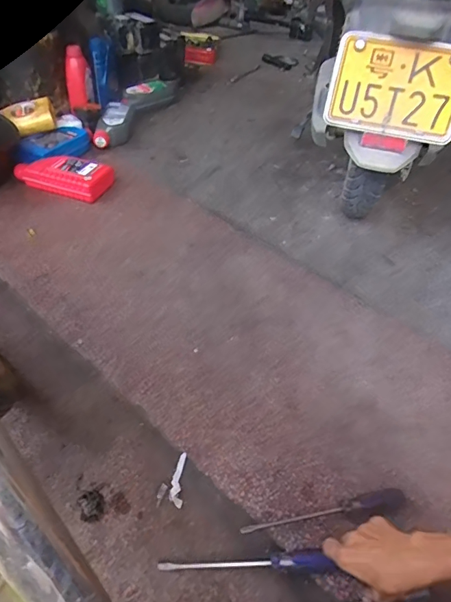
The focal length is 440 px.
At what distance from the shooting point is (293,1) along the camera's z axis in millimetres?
2229

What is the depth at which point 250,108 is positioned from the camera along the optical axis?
1558 mm

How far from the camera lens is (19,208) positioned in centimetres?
105.7

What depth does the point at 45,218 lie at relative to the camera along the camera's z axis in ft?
3.397

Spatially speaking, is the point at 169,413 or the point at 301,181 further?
the point at 301,181

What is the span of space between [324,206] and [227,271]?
0.393m

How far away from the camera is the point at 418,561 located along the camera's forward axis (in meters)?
0.447

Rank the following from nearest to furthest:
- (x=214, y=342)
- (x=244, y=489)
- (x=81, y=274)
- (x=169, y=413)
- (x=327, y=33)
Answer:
1. (x=244, y=489)
2. (x=169, y=413)
3. (x=214, y=342)
4. (x=81, y=274)
5. (x=327, y=33)

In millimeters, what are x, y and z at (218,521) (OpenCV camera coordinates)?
(-9, 308, 619)

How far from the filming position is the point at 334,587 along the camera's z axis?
1.844 ft

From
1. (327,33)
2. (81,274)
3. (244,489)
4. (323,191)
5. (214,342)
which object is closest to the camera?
(244,489)

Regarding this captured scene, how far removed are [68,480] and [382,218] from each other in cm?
93.4

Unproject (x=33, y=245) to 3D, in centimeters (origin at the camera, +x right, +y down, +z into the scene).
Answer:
(-42.0, -12.1, 96.9)

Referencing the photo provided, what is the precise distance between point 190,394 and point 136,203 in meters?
0.568

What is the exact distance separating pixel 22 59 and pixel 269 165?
28.18 inches

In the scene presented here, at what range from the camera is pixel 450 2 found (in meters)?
0.668

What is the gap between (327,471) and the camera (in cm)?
66.6

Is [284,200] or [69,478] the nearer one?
[69,478]

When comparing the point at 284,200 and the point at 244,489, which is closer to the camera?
the point at 244,489

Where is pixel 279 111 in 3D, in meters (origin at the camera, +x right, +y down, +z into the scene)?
(0.201, -0.698, 1.630)

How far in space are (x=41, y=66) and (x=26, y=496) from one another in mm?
1295

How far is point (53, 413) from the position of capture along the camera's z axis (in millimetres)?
720

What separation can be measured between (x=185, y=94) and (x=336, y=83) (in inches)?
37.60
